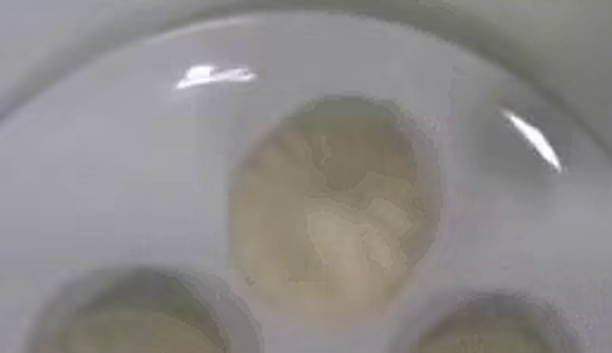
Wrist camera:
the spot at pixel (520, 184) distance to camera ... 32 cm
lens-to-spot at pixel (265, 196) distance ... 33 cm
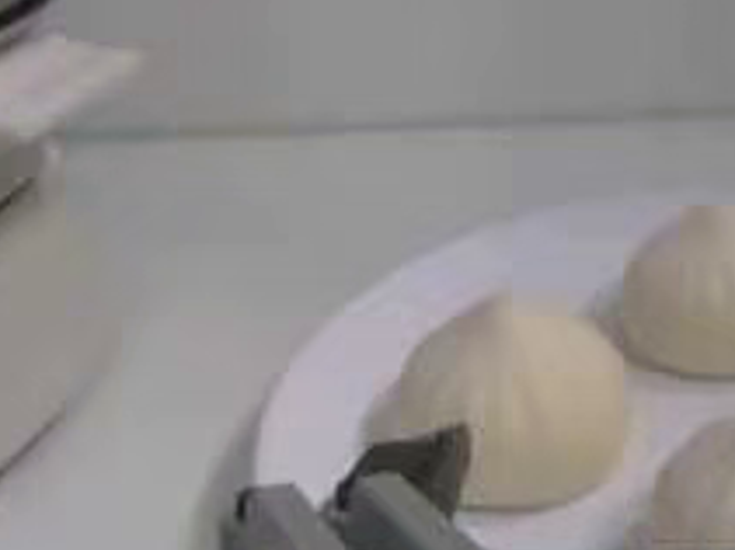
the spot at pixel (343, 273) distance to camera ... 55 cm
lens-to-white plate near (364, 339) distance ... 45 cm
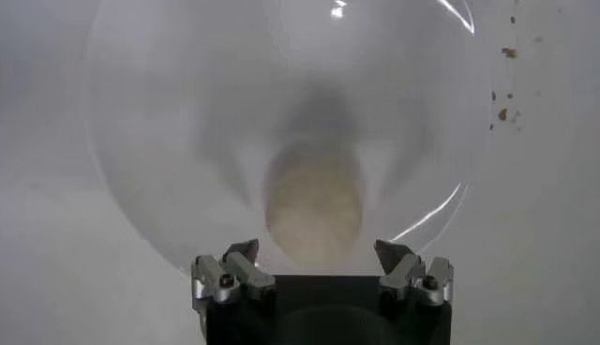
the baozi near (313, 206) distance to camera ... 27 cm
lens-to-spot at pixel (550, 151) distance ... 29 cm
